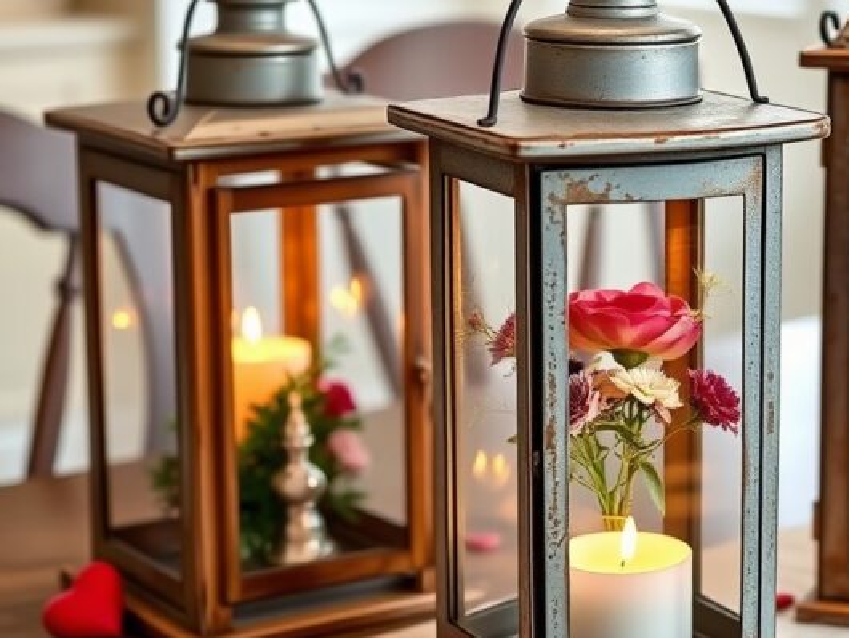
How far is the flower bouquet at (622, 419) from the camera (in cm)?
120.3
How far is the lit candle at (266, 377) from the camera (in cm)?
152.5
